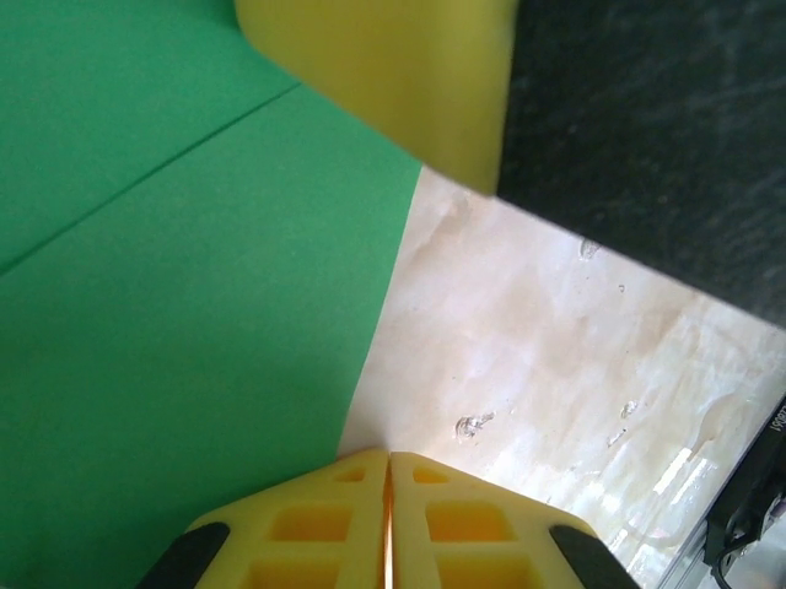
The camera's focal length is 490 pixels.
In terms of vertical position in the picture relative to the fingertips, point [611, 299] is further up.
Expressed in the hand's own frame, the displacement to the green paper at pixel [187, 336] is 27mm left, 40mm up and 15mm back.
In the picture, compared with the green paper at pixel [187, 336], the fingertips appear lower.
